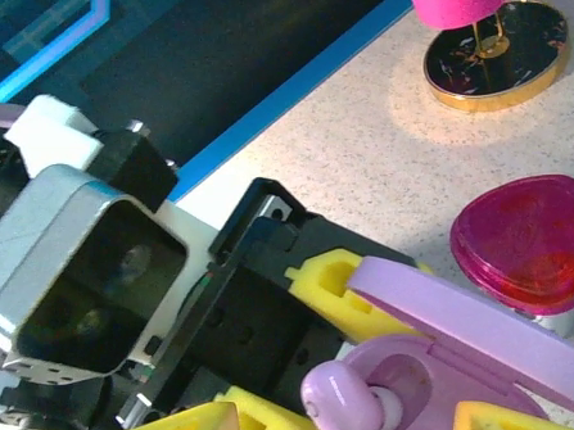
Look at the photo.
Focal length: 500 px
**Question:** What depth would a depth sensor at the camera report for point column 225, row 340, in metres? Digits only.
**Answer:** 0.166

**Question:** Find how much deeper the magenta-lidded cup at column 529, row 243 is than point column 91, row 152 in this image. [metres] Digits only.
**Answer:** 0.159

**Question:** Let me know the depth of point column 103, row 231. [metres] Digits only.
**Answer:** 0.123

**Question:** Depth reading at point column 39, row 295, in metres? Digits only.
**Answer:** 0.115

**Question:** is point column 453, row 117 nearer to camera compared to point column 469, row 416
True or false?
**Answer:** False.

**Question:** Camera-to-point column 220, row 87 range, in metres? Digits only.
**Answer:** 0.712

